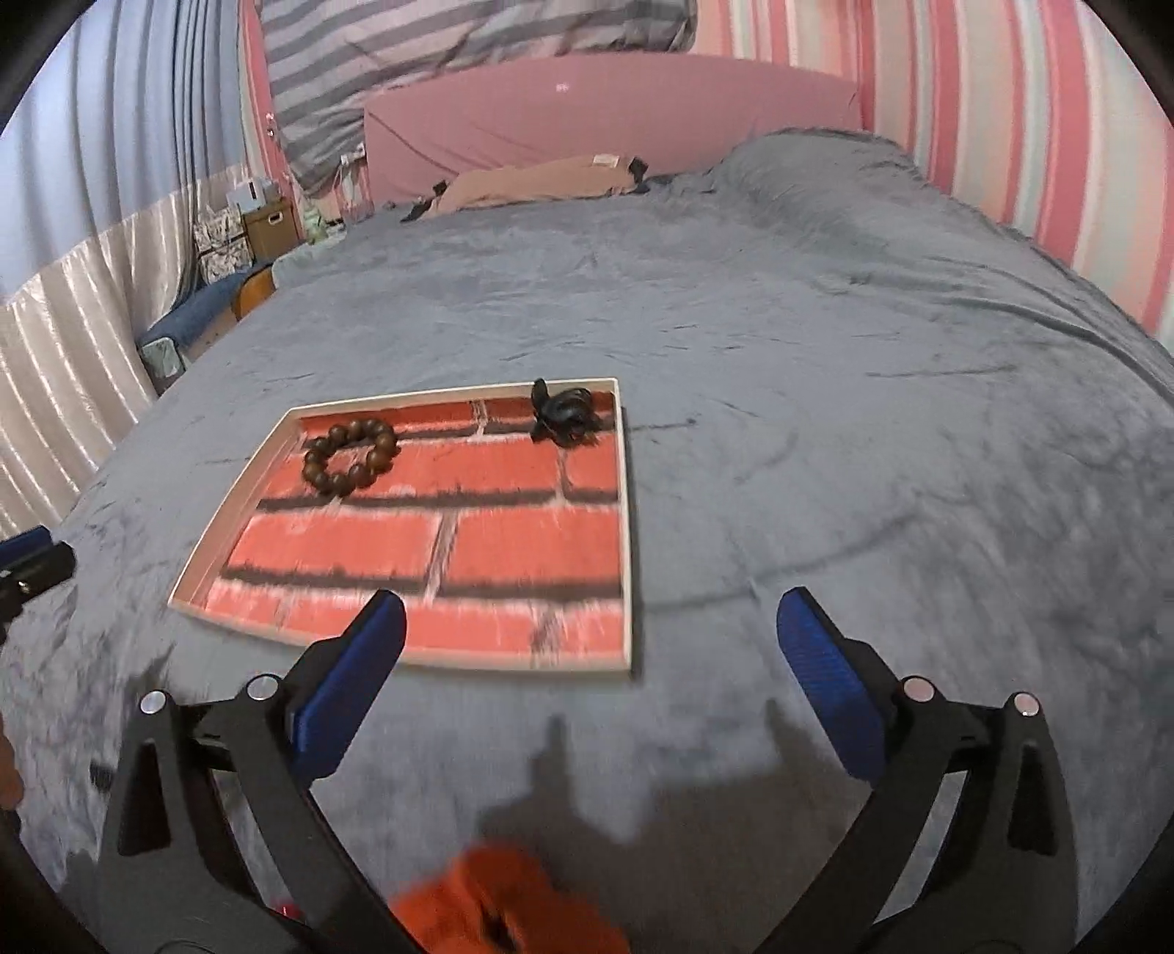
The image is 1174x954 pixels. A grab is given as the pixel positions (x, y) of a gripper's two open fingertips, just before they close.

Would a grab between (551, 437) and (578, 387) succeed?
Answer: No

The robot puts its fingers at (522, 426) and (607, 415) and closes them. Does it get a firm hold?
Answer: Yes

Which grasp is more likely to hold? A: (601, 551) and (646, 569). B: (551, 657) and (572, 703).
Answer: B

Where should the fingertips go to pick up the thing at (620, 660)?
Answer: [[528, 651], [566, 710]]

